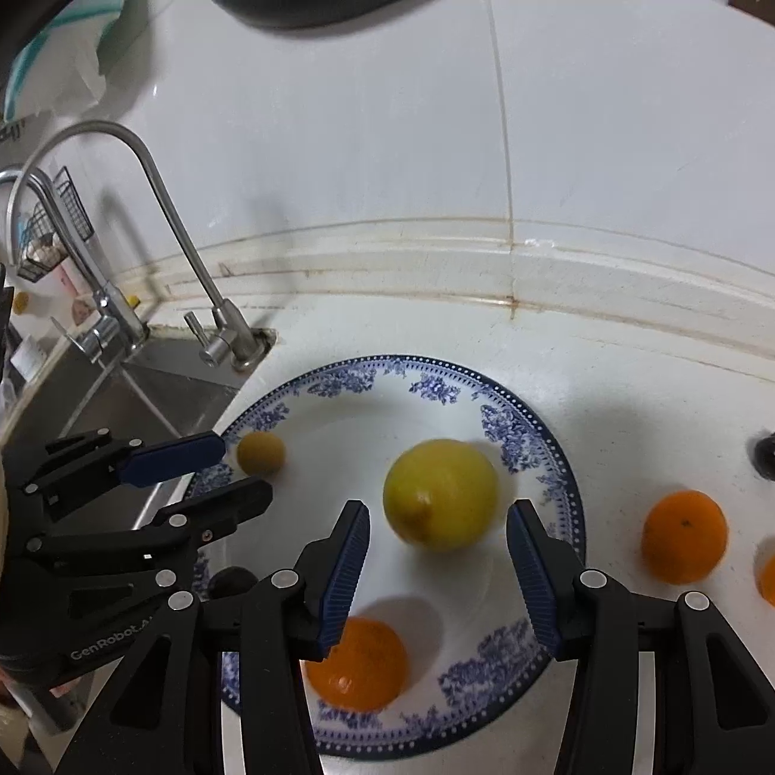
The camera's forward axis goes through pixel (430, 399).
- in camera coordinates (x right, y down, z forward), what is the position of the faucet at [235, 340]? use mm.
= (-171, -59, 274)
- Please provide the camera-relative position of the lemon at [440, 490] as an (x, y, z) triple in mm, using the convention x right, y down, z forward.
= (1, 29, 131)
